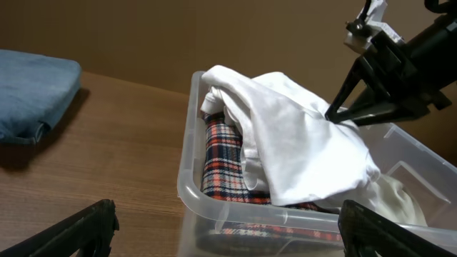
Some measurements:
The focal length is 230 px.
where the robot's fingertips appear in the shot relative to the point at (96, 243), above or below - above
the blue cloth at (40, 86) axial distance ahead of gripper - 0.285 m
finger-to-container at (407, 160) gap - 0.422 m
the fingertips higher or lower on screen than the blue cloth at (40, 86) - lower
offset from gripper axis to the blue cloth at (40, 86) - 0.301 m to the left / 0.026 m down
